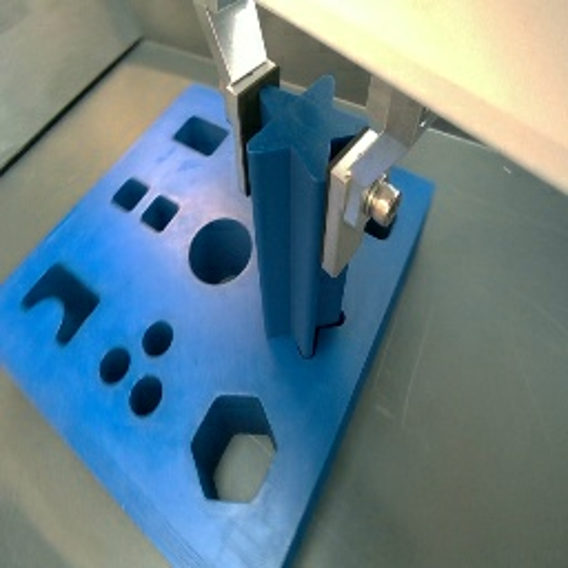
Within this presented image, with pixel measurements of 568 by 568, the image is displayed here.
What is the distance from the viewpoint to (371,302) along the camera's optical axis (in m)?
0.207

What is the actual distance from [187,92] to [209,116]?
0.127 ft

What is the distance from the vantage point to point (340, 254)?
0.126 meters

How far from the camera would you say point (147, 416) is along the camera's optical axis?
0.203m

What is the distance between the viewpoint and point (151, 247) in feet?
0.790

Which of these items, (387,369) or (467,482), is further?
(387,369)

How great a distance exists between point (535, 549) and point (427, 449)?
6.2cm

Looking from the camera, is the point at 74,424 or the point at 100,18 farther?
the point at 100,18

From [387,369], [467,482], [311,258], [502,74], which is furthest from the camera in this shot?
[387,369]

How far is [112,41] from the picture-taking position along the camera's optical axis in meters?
0.453

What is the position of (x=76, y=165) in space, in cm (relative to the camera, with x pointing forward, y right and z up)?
(37.0, -21.7, 9.6)

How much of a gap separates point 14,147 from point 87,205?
200mm

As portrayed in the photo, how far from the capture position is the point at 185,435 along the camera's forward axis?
0.180m

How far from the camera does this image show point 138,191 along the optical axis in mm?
279

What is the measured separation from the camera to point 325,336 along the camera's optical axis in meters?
0.199

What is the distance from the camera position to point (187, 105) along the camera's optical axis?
1.019 ft

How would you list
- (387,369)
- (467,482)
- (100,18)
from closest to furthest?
1. (467,482)
2. (387,369)
3. (100,18)

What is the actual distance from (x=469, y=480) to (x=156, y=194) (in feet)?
0.841

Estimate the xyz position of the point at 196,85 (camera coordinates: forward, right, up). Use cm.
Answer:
(32.4, -7.6, 14.0)

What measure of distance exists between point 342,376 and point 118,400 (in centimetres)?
12.5

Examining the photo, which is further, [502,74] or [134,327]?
[134,327]

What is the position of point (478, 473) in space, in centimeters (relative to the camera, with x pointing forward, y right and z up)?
(20.5, 12.0, -8.5)

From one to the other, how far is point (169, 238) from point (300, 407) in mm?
129
